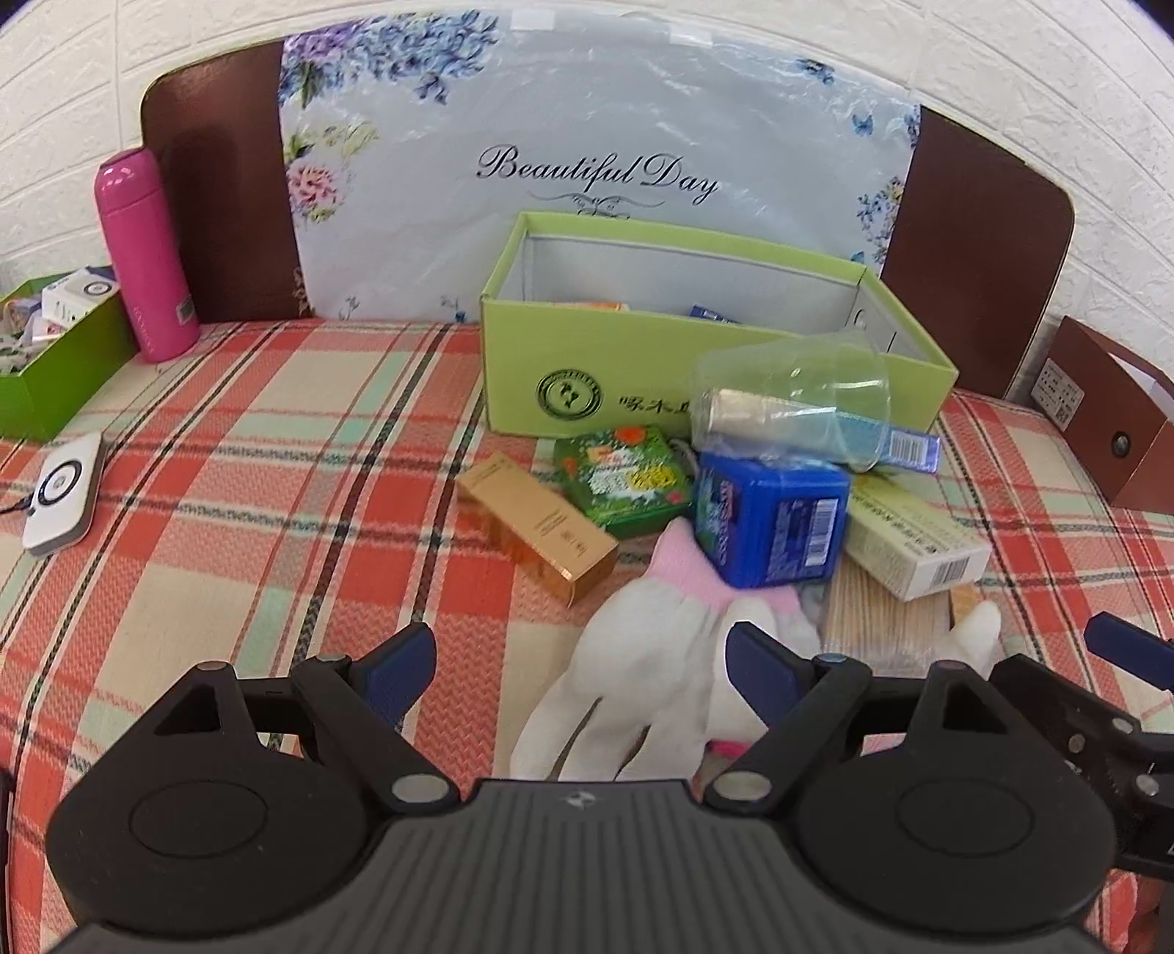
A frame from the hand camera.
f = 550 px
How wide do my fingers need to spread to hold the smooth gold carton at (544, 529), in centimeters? 4 cm
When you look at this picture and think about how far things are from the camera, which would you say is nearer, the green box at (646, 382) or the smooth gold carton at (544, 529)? The smooth gold carton
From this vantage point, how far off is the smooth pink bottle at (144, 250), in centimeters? 30 cm
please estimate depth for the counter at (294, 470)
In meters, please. 0.29 m
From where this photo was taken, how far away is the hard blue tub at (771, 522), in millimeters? 218 mm
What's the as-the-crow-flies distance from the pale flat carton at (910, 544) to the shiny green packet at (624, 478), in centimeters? 14 cm
